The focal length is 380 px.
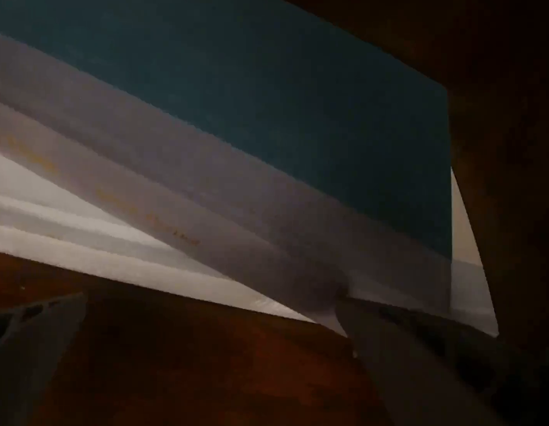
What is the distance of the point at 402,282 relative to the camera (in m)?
0.13

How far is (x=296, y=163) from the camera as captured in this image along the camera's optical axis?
0.14 metres

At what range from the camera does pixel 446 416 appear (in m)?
0.07

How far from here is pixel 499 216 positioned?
0.20 metres

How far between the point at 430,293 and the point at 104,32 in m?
0.16

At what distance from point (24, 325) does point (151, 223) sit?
59 millimetres

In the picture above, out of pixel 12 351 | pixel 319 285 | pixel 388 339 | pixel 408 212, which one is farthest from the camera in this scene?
pixel 408 212

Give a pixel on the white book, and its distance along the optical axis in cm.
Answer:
(66, 230), 12.9 cm

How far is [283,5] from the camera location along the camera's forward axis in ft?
0.64

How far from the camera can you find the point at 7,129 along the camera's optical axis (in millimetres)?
117

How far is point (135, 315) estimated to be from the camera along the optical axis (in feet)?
0.46

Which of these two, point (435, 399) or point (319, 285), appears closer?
point (435, 399)

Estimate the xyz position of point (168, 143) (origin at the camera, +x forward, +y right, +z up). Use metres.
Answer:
(0.125, -0.036, 0.024)

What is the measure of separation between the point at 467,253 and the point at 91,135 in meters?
0.19

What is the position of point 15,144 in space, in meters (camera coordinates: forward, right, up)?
(0.121, -0.094, 0.025)

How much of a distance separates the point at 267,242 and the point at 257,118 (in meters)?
0.05

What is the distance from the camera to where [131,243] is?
0.14m

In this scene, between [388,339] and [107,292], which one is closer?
[388,339]

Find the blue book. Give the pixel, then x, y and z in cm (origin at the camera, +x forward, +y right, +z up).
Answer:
(206, 76), at (14.8, -2.7, 5.6)
